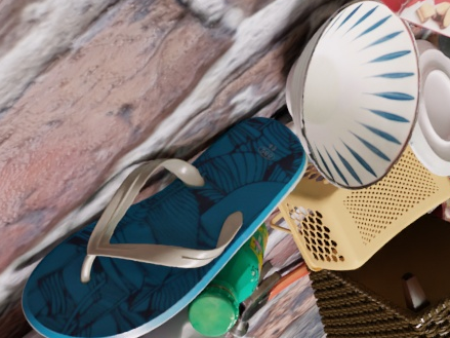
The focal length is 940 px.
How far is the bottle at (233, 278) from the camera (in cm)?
93.6
